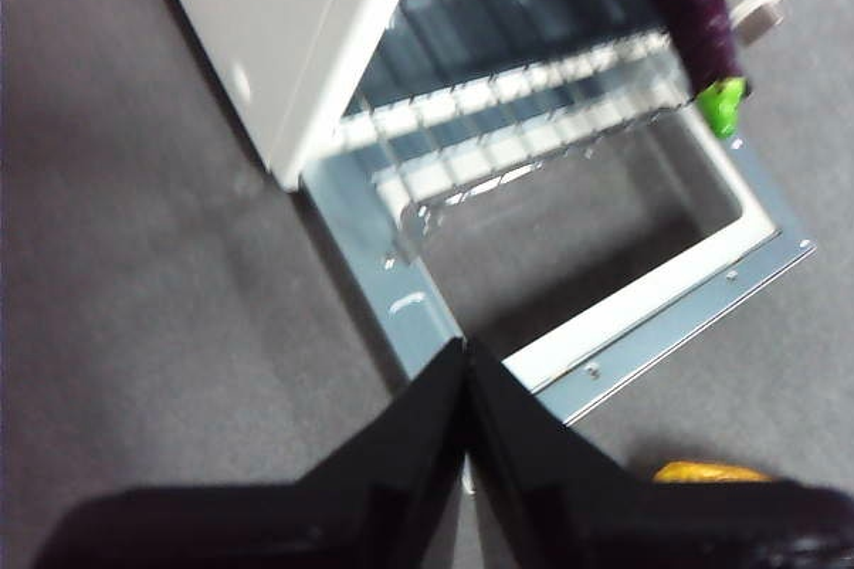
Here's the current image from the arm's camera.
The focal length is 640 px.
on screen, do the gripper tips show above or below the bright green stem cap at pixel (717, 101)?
below

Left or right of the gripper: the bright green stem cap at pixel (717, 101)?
right

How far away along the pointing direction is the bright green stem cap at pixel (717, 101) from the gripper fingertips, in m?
0.247 m

